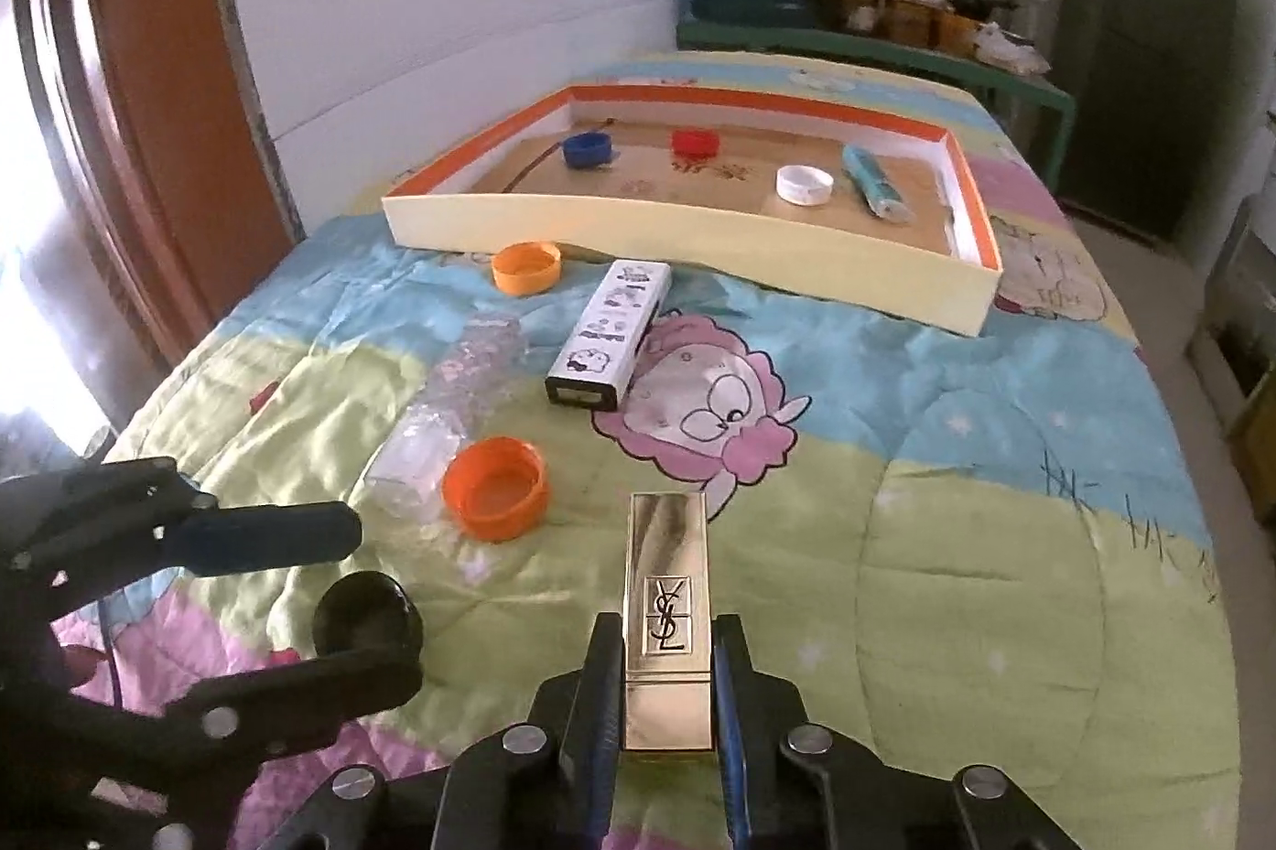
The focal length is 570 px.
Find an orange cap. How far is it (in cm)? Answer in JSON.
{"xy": [497, 490], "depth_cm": 16.0}
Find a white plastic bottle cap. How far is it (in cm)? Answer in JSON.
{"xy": [802, 185], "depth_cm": 27.1}
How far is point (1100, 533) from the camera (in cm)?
14.7
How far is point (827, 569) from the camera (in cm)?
14.6
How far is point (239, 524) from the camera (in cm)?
11.8
